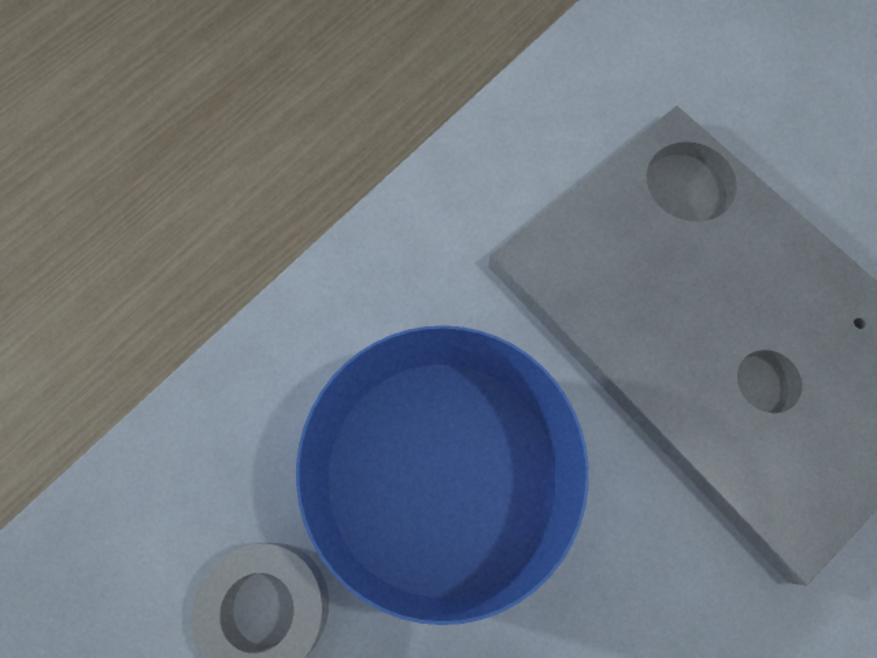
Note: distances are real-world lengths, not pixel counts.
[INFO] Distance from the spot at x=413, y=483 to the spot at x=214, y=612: 0.102 m
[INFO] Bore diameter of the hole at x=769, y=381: 0.031 m
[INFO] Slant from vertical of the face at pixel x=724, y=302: 90°
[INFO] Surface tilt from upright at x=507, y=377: 7°
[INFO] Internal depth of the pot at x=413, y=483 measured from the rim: 0.052 m
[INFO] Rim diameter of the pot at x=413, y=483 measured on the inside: 0.114 m
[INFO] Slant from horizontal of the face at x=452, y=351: 86°
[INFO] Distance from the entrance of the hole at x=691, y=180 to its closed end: 0.013 m
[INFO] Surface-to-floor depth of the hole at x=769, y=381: 0.013 m
